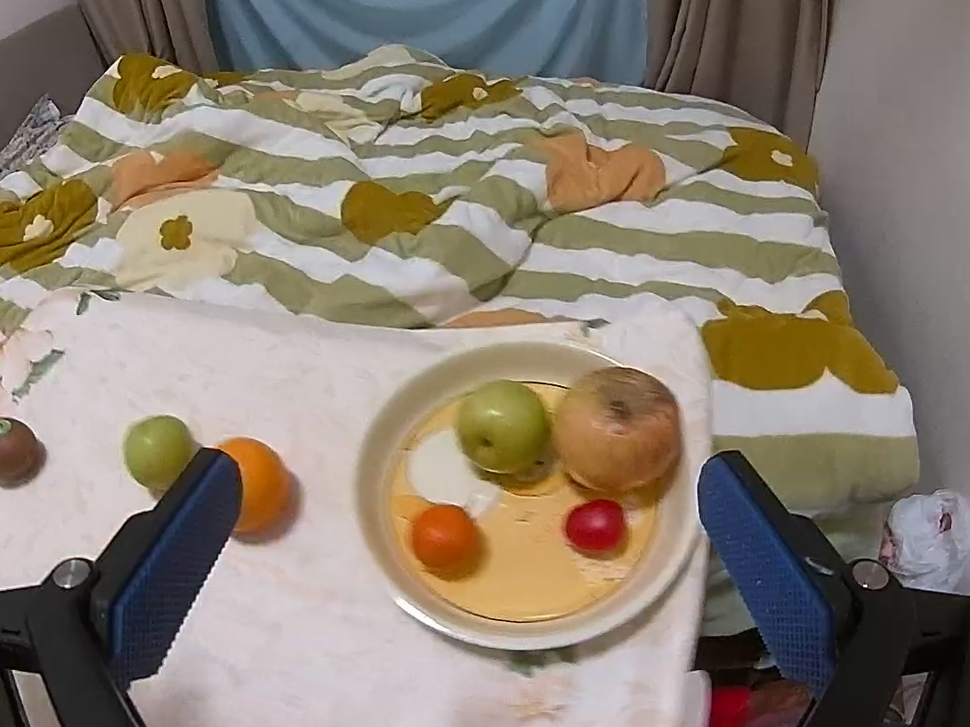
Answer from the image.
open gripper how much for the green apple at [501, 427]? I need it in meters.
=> 0.053 m
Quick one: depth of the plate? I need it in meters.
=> 0.358 m
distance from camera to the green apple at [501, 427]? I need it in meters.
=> 0.294 m
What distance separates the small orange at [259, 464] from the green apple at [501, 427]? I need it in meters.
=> 0.142 m
